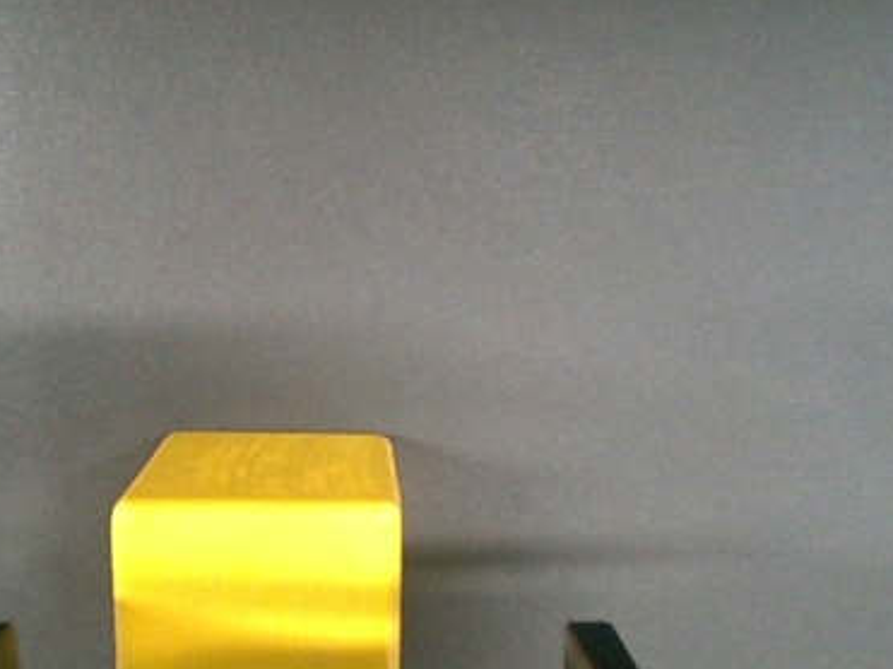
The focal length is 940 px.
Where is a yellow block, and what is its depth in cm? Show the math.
Pixel: (256, 605)
Endpoints: (114, 601), (403, 601)
Size in the image = 403 - 114 = 289 px
Physical size: about 4.7 cm
Depth = focal length * physical size / size in the image = 940 * 4.7 / 289 = 15.3 cm
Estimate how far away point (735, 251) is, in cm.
19.8
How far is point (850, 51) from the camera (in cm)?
19.3
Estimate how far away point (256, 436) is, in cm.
19.9
